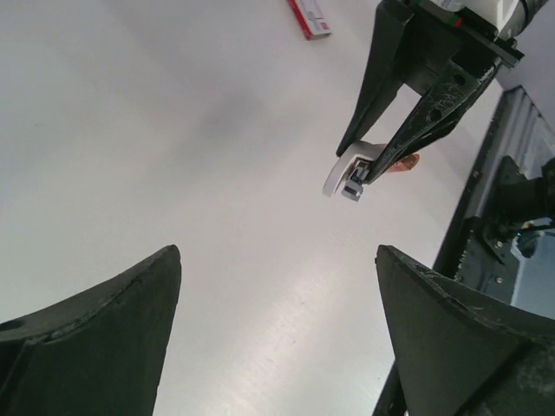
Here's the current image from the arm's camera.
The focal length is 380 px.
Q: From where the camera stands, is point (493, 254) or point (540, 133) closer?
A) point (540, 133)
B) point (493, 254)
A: B
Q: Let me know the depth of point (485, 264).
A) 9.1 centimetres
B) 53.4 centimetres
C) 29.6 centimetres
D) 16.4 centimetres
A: B
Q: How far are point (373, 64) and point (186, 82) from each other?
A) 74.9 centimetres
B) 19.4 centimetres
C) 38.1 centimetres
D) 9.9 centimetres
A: B
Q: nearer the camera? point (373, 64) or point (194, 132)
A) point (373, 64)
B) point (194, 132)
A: A
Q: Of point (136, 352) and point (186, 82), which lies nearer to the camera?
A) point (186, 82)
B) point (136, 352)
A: B
